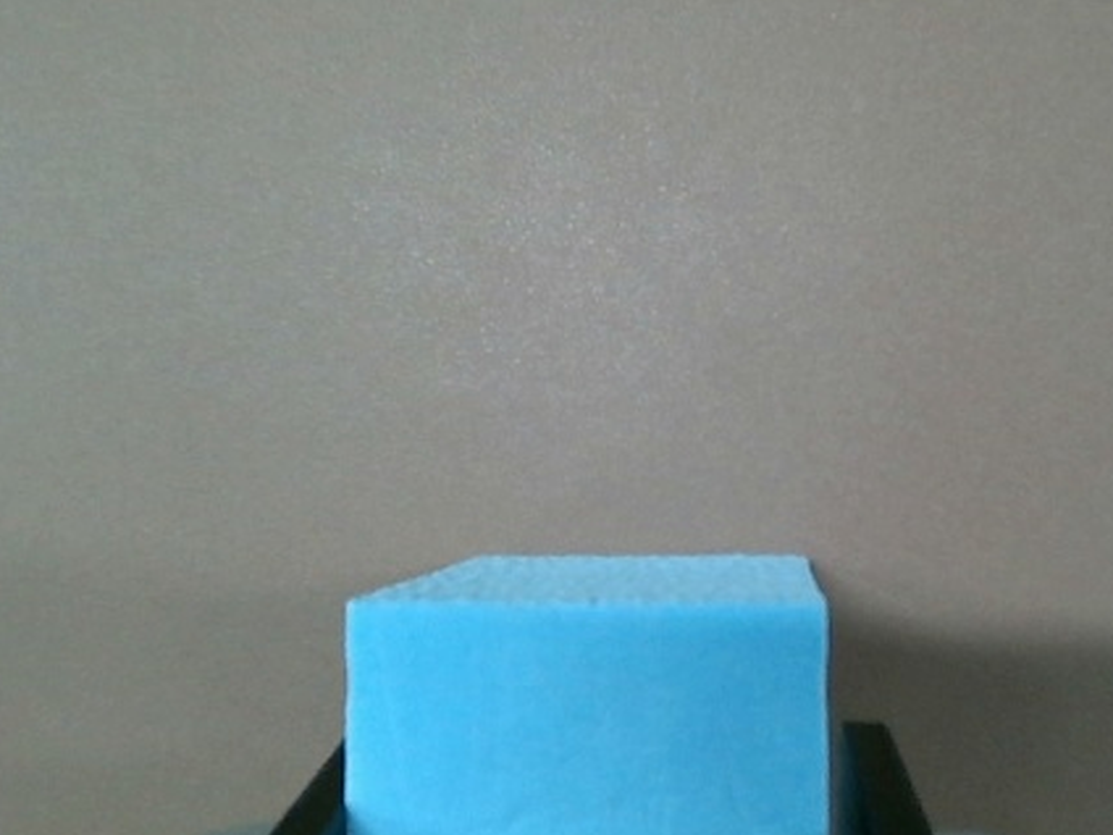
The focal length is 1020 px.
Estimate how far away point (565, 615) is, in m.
0.123
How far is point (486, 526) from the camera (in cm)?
18.7
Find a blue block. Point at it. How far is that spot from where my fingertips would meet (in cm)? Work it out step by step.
Where the fingertips would meet: pixel (630, 765), depth ≈ 16.4 cm
Blue block: pixel (589, 799), depth ≈ 12.1 cm
Ahead = object depth − fingertip depth = 12.1 − 16.4 = -4.3 cm
Right of the fingertips ≈ -0.2 cm
Down from the fingertips ≈ -1.1 cm
Total distance = √(ahead² + right² + down²) = √((-4.3)² + (-0.2)² + (-1.1)²) = 4.4 cm
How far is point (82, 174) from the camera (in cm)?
19.8
